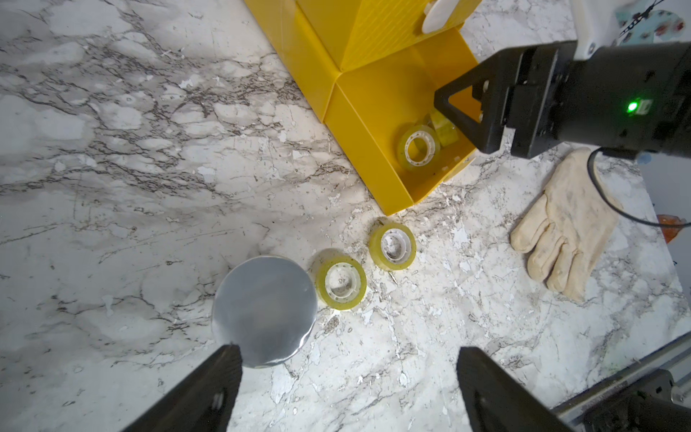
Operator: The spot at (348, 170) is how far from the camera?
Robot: 27.5 centimetres
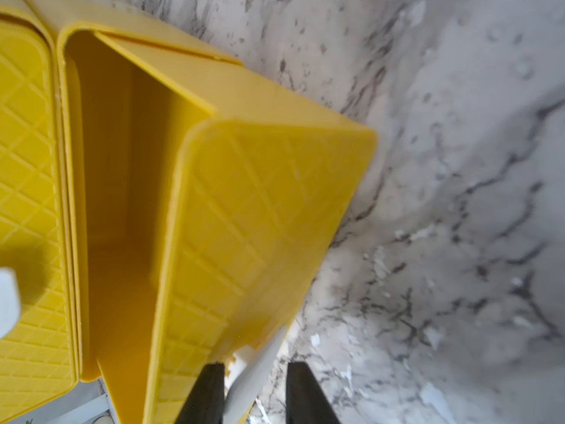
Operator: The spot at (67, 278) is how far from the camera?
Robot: 11.9 centimetres
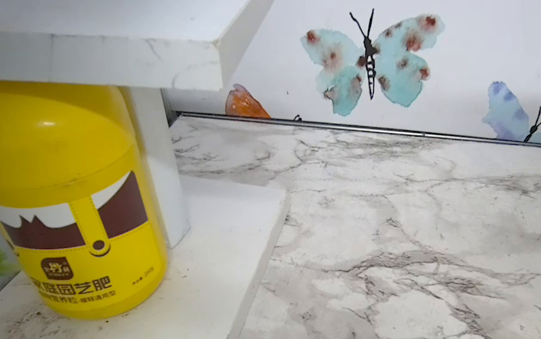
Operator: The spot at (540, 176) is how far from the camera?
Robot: 36.2 centimetres
